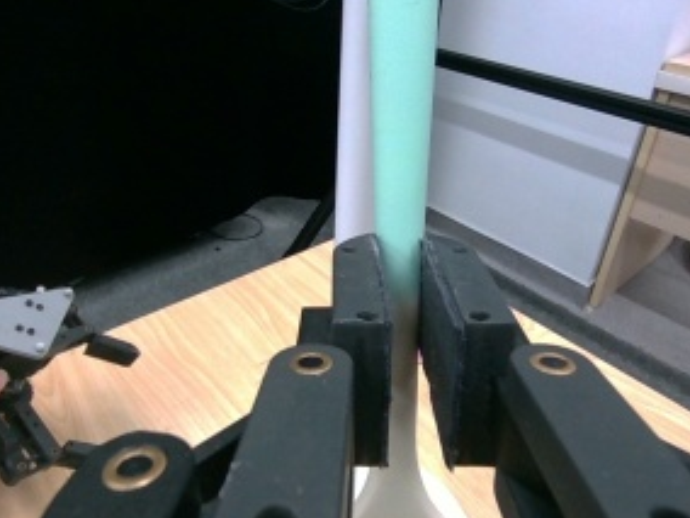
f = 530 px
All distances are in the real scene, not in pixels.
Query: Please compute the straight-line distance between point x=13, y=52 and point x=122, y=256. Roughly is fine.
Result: 625 mm
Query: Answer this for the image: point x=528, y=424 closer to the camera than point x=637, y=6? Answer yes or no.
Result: Yes
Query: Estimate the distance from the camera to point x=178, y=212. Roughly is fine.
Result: 1628 mm
